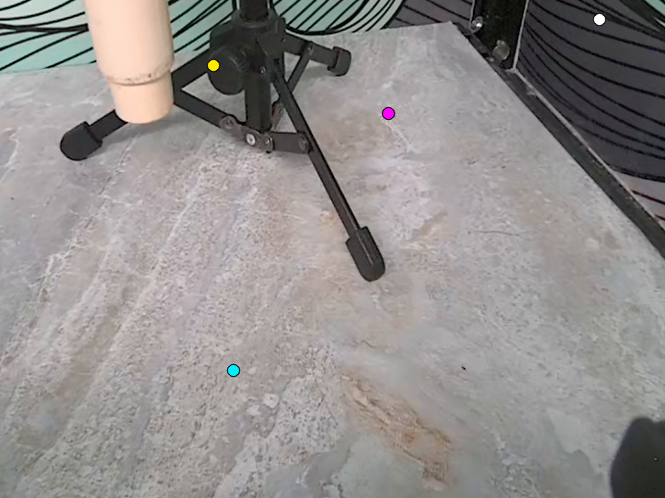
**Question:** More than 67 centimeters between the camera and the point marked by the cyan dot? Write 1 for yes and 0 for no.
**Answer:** 0

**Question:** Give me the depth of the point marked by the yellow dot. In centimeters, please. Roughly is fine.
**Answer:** Roughly 34 centimeters.

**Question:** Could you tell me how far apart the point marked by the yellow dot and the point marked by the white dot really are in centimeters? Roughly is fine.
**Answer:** Roughly 27 centimeters.

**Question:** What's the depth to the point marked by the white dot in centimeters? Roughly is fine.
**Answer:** Roughly 45 centimeters.

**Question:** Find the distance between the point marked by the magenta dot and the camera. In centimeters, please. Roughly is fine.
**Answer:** Roughly 46 centimeters.

